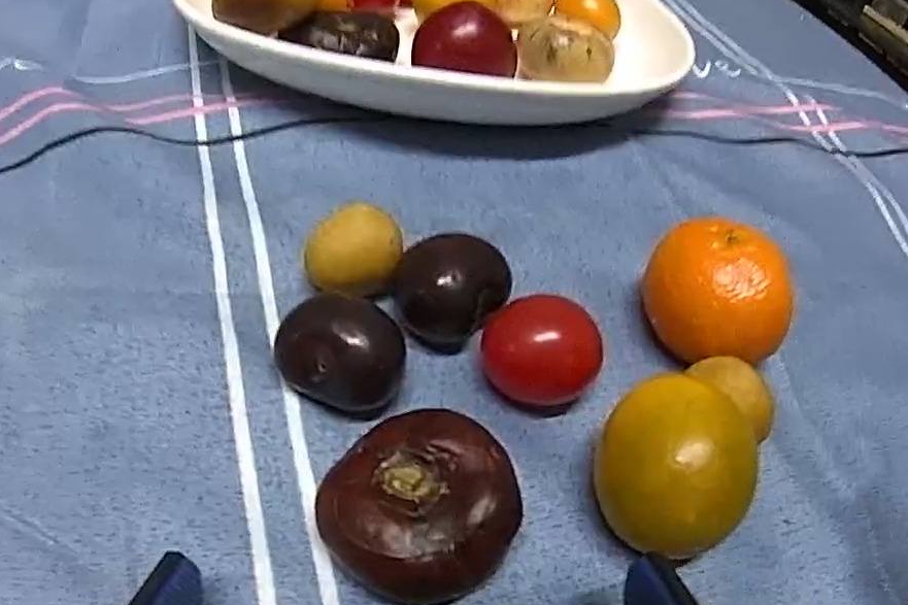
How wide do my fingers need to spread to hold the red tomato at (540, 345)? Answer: The width of the red tomato at (540, 345) is 0.030 meters.
